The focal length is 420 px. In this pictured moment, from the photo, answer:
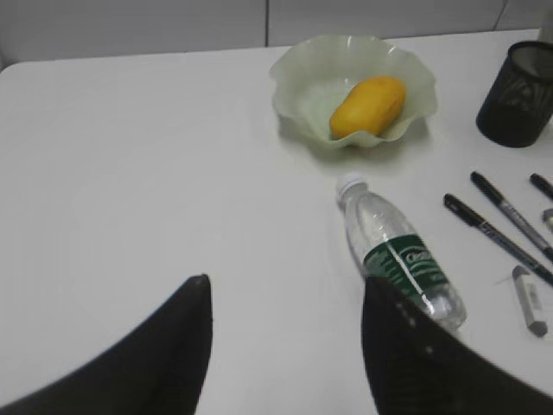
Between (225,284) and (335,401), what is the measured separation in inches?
5.48

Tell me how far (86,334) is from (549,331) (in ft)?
1.344

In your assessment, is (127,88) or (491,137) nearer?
(491,137)

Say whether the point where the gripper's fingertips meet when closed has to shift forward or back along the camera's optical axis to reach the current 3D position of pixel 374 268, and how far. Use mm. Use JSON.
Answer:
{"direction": "forward", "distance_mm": 263}

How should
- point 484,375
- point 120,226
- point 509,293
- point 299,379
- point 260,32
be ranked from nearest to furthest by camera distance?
point 484,375 → point 299,379 → point 509,293 → point 120,226 → point 260,32

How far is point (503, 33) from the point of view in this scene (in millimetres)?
724

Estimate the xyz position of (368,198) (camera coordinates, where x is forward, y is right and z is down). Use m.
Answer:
(0.421, 0.091, 0.006)

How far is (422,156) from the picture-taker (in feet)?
1.722

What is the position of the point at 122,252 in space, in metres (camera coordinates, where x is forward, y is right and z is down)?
(0.427, -0.154, 0.060)

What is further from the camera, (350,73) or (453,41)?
(453,41)

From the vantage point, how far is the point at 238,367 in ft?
1.169

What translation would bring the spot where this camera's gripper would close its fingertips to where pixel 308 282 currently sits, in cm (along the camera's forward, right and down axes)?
(28.9, 2.8, 5.1)

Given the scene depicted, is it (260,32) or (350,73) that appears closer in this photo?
(350,73)

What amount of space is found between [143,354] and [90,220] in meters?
0.411

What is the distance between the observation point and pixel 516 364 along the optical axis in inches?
14.33

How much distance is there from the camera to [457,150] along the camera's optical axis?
53.4 cm

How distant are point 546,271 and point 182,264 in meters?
0.354

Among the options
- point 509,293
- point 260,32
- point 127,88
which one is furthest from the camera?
point 260,32

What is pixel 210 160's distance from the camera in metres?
0.513

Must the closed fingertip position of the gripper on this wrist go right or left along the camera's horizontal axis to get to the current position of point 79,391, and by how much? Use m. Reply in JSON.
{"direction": "left", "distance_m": 0.033}

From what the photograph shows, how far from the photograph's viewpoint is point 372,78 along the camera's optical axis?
1.793ft

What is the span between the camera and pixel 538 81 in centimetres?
47.1

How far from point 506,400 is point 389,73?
574 millimetres

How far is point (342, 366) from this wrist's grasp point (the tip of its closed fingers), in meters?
0.269

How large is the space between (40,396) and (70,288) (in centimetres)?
37.5

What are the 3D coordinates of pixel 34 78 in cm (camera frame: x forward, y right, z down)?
(61.3, -34.5, -16.3)

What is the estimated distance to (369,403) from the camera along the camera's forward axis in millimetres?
341
